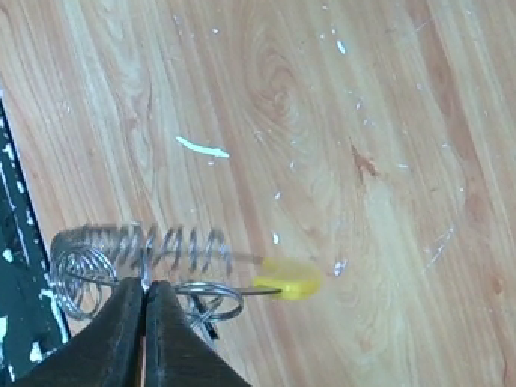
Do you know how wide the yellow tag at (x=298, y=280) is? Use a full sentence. For the yellow tag at (x=298, y=280), the width is 2.4 centimeters.
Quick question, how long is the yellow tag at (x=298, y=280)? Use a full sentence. At full length, the yellow tag at (x=298, y=280) measures close to 4.2 centimeters.
